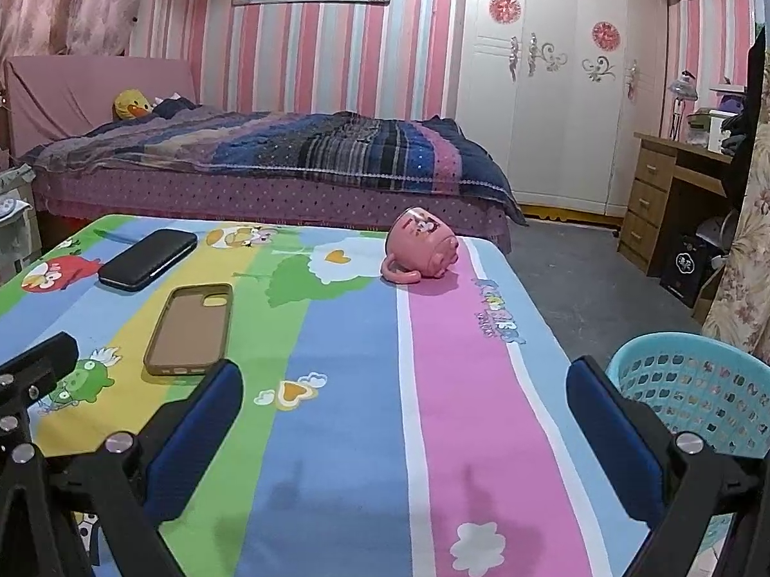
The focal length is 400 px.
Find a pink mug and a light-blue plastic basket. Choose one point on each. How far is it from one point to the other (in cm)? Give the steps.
Pink mug: at (420, 243), depth ≈ 48.1 cm
Light-blue plastic basket: at (698, 383), depth ≈ 35.9 cm
Gap across the image ≈ 37.7 cm
Depth gap = 48.1 - 35.9 = 12.2 cm
Distance = sqrt(gap across the image^2 + depth gap^2) = sqrt(37.7^2 + 12.2^2) = 39.6 cm
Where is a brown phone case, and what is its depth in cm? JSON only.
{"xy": [188, 342], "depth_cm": 32.4}
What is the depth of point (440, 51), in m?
2.887
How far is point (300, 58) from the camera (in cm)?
291.2
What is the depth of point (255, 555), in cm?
15.8
